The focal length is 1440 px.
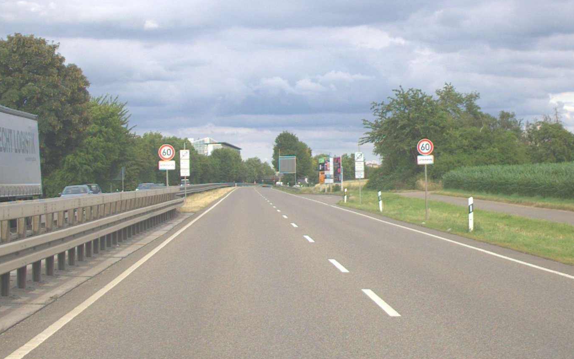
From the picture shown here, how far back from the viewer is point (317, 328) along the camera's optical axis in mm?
14492

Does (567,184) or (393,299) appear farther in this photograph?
(567,184)

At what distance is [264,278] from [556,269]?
5.63 meters

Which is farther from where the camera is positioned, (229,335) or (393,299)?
(393,299)

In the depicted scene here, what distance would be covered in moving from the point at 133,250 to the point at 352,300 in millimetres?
11863

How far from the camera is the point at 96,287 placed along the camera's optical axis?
19644 mm

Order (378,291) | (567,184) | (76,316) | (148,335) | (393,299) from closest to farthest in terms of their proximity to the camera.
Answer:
(148,335) → (76,316) → (393,299) → (378,291) → (567,184)

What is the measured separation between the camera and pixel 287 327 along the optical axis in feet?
47.6

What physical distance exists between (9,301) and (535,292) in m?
6.92

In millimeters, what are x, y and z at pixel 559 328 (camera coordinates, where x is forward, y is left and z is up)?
(14722, -2780, -1505)

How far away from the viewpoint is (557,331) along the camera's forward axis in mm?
14407

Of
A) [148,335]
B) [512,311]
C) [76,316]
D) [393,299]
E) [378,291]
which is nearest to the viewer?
[148,335]

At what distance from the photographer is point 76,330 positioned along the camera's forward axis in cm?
1397

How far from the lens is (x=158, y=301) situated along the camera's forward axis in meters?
17.5

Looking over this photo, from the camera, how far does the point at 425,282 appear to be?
2115 centimetres

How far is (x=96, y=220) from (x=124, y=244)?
588 centimetres

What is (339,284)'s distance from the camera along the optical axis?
2040 centimetres

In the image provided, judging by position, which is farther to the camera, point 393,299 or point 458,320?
point 393,299

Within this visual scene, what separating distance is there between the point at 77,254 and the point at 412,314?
8.84 meters

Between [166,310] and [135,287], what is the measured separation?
11.2 feet

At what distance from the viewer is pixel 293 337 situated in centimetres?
1366

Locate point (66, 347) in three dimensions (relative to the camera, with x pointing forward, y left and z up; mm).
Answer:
(12655, 1934, -1462)

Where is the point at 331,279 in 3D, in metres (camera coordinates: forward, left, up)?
(21.40, -0.66, -1.47)
